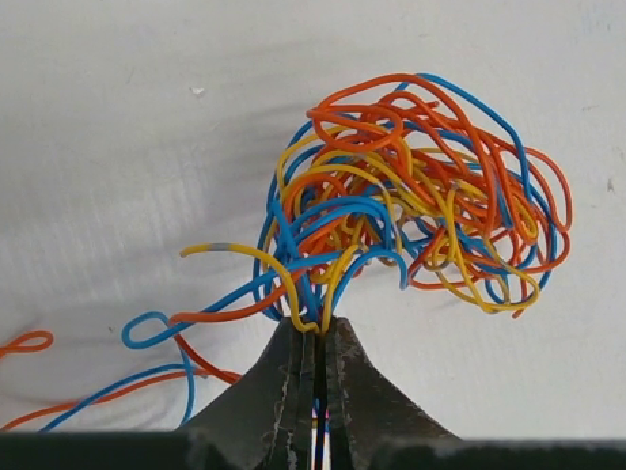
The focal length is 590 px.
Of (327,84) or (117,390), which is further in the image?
(327,84)

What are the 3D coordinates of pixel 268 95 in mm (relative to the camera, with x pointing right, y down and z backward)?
(-16, -49, -212)

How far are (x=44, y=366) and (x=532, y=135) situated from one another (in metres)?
0.205

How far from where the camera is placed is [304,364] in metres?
0.109

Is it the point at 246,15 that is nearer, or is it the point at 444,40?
the point at 246,15

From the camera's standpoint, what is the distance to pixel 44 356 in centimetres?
18.7

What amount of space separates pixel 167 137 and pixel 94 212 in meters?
0.034

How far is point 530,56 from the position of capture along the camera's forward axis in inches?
9.85

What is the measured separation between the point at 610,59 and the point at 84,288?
237mm

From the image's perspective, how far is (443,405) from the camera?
23.8 centimetres

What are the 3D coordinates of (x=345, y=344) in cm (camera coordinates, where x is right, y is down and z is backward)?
(0.6, 2.2, -12.1)

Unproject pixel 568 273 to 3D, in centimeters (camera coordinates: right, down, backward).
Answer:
(11.1, 1.7, -25.9)

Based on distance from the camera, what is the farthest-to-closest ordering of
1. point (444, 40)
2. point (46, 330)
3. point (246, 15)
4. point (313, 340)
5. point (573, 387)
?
1. point (573, 387)
2. point (444, 40)
3. point (246, 15)
4. point (46, 330)
5. point (313, 340)

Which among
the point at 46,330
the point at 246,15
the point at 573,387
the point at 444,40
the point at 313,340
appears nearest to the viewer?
the point at 313,340

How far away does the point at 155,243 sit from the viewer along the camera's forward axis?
0.199m

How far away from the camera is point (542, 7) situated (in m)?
0.252

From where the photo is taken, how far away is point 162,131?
0.654ft

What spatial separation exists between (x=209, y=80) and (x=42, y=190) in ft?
0.211

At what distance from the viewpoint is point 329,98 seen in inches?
8.36

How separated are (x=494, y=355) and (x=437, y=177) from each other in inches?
4.17

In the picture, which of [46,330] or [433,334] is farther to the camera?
[433,334]

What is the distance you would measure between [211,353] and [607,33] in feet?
0.717

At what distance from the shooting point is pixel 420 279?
23.1 cm
